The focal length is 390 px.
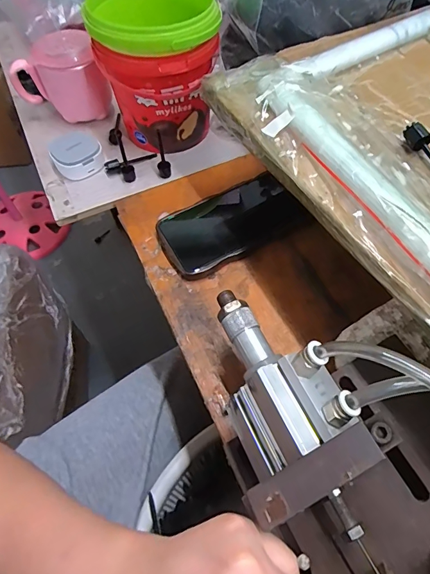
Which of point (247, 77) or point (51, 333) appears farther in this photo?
point (51, 333)

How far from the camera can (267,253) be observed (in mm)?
391

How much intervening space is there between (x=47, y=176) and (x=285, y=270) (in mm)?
306

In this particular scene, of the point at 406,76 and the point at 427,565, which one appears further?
the point at 406,76

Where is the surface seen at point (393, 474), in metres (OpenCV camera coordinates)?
(0.113, 0.116, 0.255)

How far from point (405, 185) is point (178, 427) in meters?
0.377

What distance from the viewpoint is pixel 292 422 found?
0.223 m

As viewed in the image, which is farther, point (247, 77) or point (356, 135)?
point (247, 77)

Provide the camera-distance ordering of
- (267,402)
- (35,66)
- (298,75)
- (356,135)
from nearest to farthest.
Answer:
(267,402) → (356,135) → (298,75) → (35,66)

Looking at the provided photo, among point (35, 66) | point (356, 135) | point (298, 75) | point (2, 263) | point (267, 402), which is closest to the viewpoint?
point (267, 402)

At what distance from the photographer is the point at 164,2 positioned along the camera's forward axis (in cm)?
43.1

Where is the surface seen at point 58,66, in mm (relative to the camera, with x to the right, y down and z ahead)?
(-178, -251, 426)

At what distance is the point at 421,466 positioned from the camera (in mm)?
252

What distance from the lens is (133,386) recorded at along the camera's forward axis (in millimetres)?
513

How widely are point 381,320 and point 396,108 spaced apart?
0.169m

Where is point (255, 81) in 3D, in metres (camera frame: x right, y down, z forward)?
(0.034, -0.172, 0.306)

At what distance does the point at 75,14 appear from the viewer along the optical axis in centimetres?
46.0

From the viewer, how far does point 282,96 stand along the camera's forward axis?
0.936 ft

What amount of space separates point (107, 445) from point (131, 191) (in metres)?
0.282

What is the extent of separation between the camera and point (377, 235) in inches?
8.99

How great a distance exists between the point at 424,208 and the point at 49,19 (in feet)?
1.591

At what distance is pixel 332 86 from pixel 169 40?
160mm

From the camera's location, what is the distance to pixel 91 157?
44.1cm
